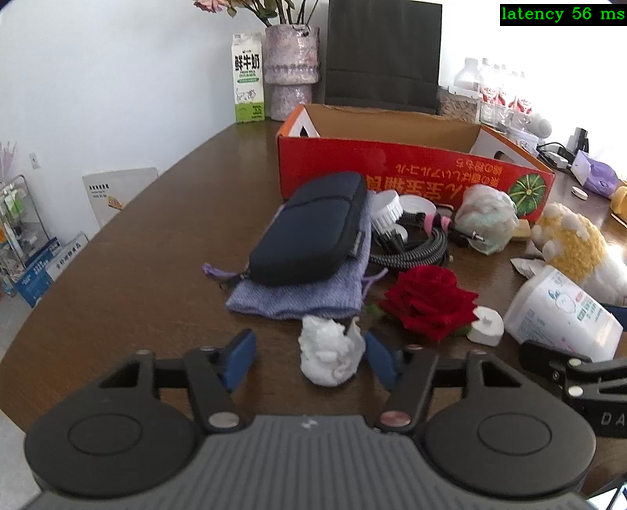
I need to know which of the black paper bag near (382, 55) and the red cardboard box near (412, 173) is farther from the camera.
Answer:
The black paper bag
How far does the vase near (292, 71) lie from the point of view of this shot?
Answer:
Approx. 55.3cm
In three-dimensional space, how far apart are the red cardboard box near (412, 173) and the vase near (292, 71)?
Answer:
Approx. 45.9cm
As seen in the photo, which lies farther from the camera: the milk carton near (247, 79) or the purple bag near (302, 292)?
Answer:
The milk carton
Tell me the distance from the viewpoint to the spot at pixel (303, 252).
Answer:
Approx. 18.0cm
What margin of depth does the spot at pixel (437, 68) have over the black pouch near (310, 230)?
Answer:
Approx. 30.4cm
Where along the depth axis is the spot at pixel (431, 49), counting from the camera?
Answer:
Approx. 47.5cm
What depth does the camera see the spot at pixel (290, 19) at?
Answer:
Approx. 47.6cm
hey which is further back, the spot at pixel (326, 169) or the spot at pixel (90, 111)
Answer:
The spot at pixel (90, 111)
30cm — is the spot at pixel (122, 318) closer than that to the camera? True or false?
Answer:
True
